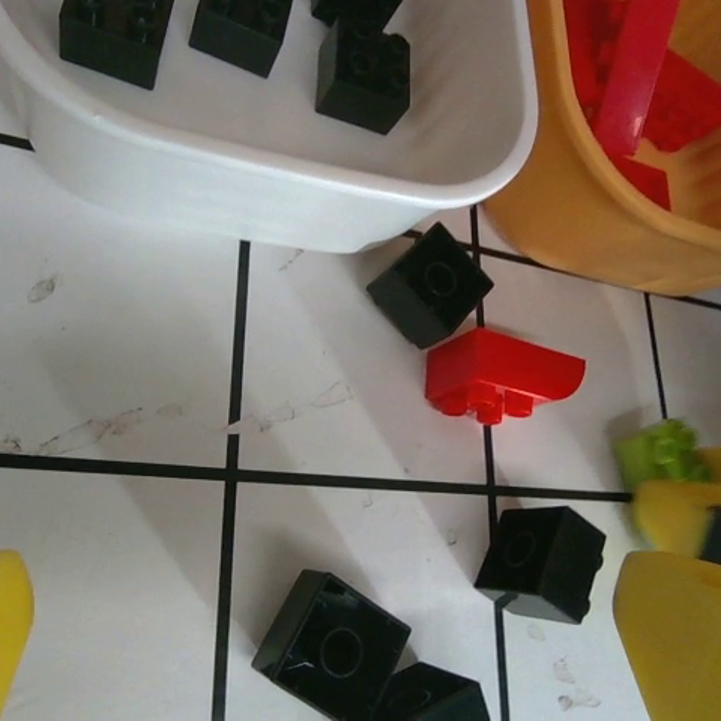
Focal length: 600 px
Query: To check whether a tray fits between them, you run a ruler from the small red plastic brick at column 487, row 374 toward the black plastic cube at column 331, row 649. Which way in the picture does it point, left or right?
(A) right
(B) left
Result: B
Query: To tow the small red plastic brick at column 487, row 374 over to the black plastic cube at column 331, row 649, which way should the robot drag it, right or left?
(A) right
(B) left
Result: B
